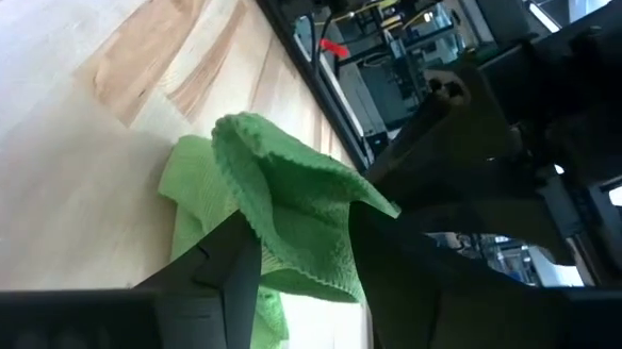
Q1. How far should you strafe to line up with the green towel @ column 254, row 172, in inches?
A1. 0.7 to the left

